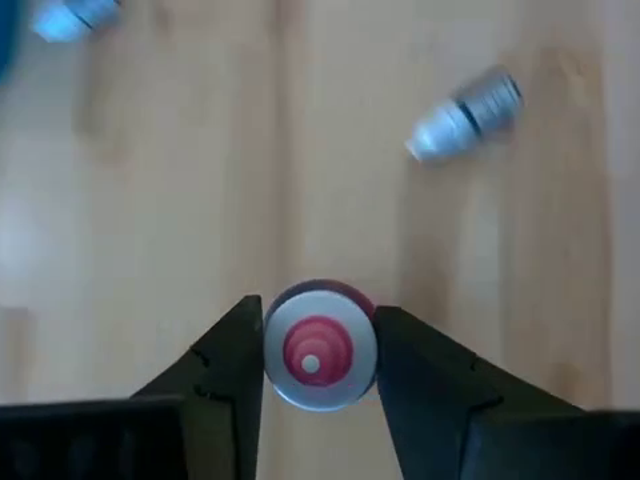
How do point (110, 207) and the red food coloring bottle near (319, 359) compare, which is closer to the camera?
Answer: The red food coloring bottle near (319, 359) is closer to the camera.
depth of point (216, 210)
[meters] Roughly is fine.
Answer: Around 0.21 meters.
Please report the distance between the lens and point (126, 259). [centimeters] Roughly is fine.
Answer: It's 22 centimeters away.
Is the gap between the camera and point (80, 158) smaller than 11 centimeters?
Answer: no
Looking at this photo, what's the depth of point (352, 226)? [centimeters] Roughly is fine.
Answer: Maybe 20 centimeters.
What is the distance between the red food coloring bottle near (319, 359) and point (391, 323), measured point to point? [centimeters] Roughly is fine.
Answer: Best guess: 2 centimeters.
